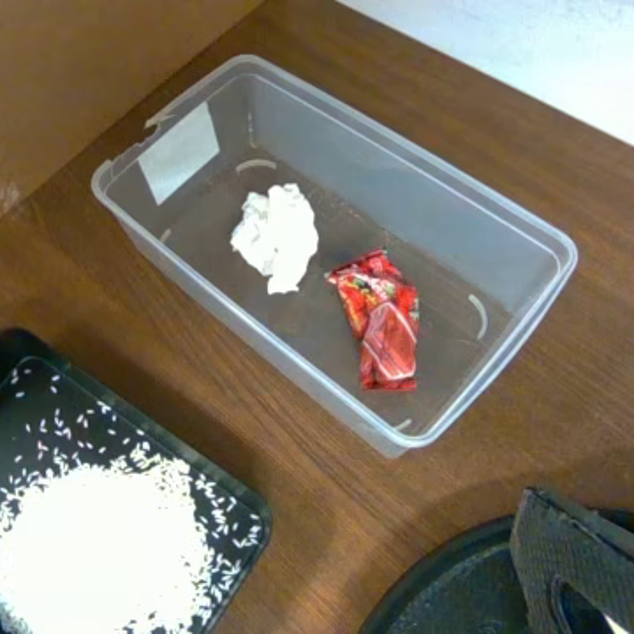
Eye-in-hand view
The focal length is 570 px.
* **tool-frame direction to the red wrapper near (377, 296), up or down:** Down
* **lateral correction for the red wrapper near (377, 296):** Right
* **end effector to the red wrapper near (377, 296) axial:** 33 centimetres
